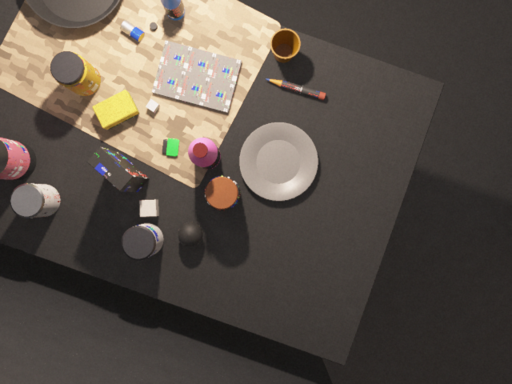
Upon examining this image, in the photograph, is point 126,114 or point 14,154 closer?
point 14,154

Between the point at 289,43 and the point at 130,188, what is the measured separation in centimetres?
48.6

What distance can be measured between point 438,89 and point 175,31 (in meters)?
0.62

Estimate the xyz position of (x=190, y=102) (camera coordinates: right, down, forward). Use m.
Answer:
(-0.149, -0.205, 1.356)

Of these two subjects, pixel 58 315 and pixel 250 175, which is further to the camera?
pixel 250 175

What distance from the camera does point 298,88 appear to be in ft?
4.44

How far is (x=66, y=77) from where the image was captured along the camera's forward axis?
1.23 meters

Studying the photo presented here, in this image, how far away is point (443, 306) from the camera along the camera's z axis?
2051 millimetres

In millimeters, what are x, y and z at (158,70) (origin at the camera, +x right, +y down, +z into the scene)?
(-222, -277, 1357)

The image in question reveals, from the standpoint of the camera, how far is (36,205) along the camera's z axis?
1.26 m

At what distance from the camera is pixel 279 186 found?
1.36 metres

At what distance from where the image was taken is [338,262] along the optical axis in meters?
1.37

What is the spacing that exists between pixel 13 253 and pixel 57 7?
0.69 metres

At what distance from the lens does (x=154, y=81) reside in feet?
4.45

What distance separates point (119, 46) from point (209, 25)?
0.695 feet

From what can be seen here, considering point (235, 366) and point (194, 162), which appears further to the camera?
point (235, 366)

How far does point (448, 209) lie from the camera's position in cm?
205.4
